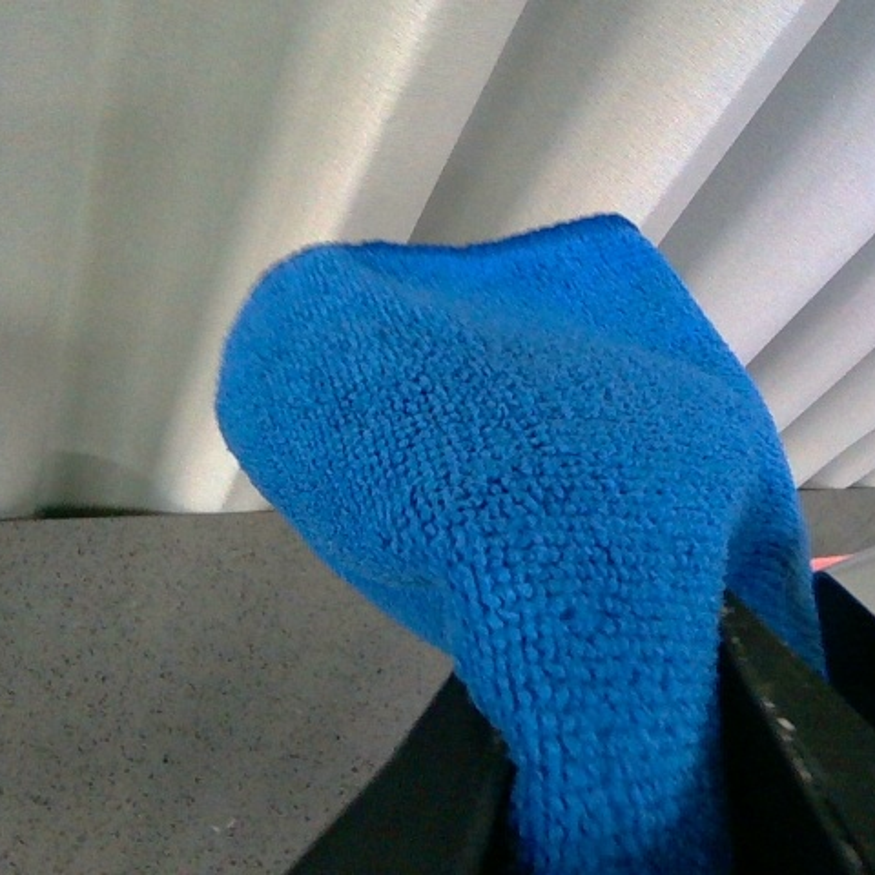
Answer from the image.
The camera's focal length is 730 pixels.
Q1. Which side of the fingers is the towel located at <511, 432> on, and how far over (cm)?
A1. left 1.2

